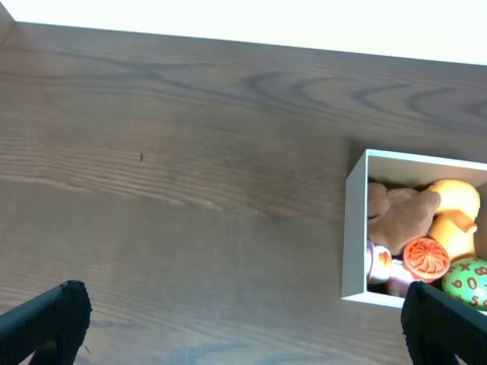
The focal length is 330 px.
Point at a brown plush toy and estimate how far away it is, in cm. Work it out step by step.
Location: (403, 208)
Opposite edges: (394, 255), (405, 188)
Span in pixels = √((405 − 394)² + (255 − 188)²) = 68 px
Real span ≈ 8.7 cm
Distance from the camera = focal length × real span ÷ span in pixels = 330 × 8.7 ÷ 68 = 42.2 cm
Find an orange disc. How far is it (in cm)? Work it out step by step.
Location: (425, 252)
Opposite edges: (411, 273), (440, 244)
Span in pixels = √((440 − 411)² + (273 − 244)²) = 41 px
Real span ≈ 5.1 cm
Distance from the camera = focal length × real span ÷ span in pixels = 330 × 5.1 ÷ 41 = 41.0 cm
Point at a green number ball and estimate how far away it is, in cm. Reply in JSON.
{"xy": [475, 284], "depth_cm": 37.2}
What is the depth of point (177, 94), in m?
0.607
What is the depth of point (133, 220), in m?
0.515
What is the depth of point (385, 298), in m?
0.386
